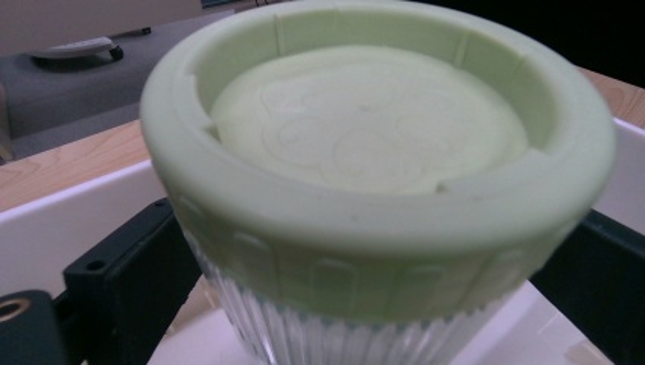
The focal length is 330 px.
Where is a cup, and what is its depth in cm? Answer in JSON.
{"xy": [379, 139], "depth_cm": 6.2}
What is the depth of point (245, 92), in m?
0.072
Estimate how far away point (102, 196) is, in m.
0.111
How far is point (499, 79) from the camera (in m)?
0.071
